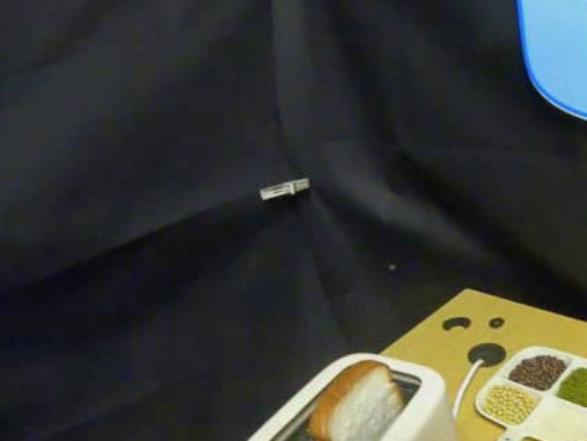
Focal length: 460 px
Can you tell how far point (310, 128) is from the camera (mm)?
904 millimetres.
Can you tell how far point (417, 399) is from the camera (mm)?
310 millimetres.
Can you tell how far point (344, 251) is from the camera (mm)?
946 millimetres.
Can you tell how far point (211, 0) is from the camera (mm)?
788 millimetres.
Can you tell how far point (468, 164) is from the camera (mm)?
688 millimetres.
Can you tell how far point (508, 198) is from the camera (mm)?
646 millimetres.
